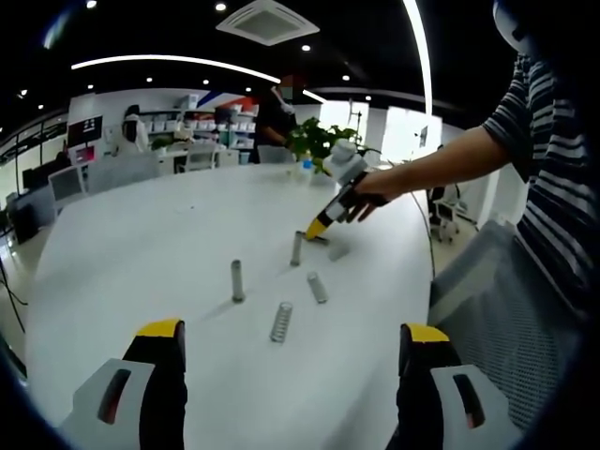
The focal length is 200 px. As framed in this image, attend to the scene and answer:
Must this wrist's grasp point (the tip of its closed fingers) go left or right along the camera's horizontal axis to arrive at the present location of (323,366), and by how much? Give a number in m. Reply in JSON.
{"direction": "right", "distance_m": 0.024}

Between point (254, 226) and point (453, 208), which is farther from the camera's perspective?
point (453, 208)

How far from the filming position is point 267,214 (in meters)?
0.512

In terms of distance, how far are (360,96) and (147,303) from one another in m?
5.783

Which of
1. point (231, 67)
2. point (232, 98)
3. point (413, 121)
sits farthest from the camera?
point (232, 98)

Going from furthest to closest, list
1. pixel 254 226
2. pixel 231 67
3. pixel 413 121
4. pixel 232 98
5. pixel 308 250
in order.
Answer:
1. pixel 232 98
2. pixel 413 121
3. pixel 231 67
4. pixel 254 226
5. pixel 308 250

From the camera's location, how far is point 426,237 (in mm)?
499

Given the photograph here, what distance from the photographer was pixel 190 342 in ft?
0.536

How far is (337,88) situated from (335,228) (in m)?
5.300

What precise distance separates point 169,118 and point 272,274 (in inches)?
191.52

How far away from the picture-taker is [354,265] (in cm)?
33.7

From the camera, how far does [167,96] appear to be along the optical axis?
9.936 feet

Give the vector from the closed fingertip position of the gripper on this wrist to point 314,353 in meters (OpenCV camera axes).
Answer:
(0.015, 0.068, 0.062)

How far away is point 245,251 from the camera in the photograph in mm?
338

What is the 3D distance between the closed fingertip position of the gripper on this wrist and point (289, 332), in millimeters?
102

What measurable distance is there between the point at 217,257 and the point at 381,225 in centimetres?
44.0

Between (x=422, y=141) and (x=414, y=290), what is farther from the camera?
(x=422, y=141)

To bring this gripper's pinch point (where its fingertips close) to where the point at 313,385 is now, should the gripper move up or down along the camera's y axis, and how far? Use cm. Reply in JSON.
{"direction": "down", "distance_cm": 8.4}

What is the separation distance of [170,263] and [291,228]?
0.877ft

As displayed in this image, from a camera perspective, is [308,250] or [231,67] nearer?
[308,250]

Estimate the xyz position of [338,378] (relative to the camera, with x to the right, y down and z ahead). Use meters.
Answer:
(0.041, 0.142, 0.152)

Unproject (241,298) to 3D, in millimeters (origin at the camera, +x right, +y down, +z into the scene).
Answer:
(-69, 83, 232)

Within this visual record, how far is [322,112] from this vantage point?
4.960m

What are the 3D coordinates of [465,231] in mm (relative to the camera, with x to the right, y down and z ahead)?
(3621, -18, 3113)

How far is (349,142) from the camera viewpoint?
32.1 centimetres

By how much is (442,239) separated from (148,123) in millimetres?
6043

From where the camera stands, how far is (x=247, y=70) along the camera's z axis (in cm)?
334.3
